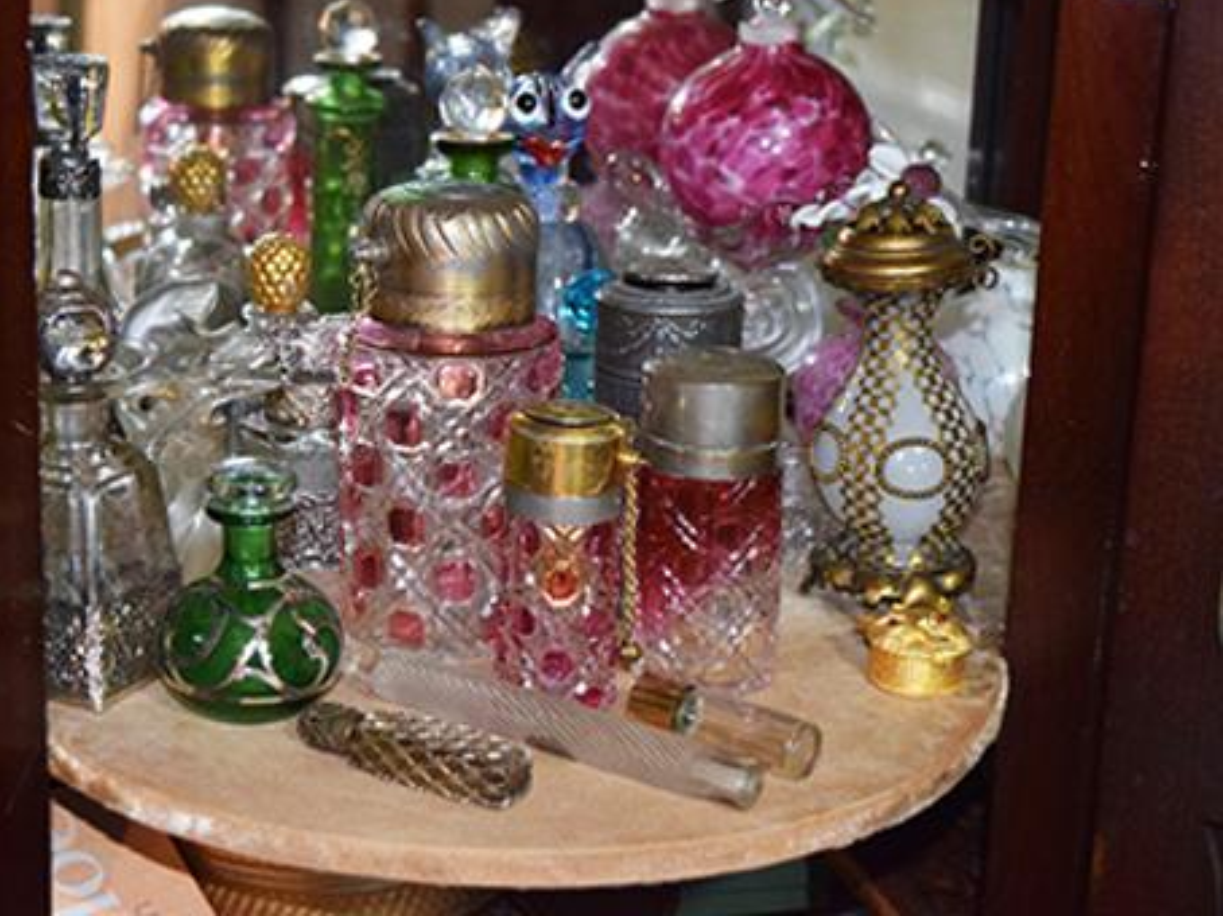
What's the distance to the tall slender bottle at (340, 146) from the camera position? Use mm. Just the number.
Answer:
1277
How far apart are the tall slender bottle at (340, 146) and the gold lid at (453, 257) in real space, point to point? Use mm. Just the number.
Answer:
264
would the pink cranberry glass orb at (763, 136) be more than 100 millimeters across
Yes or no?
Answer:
No
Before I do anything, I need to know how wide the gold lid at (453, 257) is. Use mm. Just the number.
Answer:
45
